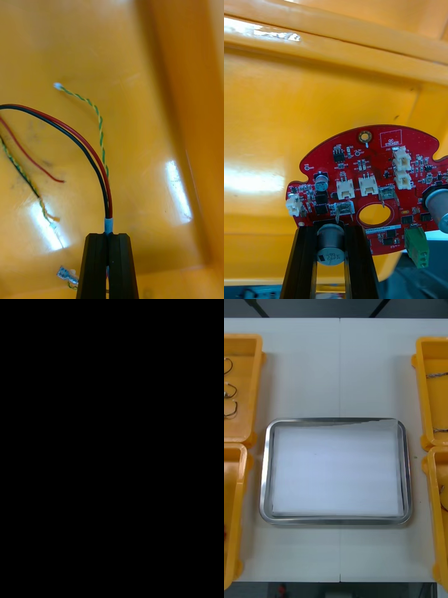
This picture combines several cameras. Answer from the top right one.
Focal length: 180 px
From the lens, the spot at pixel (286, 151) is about 24 cm away.
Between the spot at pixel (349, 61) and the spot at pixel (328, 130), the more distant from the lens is the spot at pixel (328, 130).
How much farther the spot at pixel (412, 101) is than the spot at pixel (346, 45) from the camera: 9 cm.
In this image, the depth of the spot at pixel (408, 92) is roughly 22 cm.
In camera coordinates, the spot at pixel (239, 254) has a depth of 28 cm.
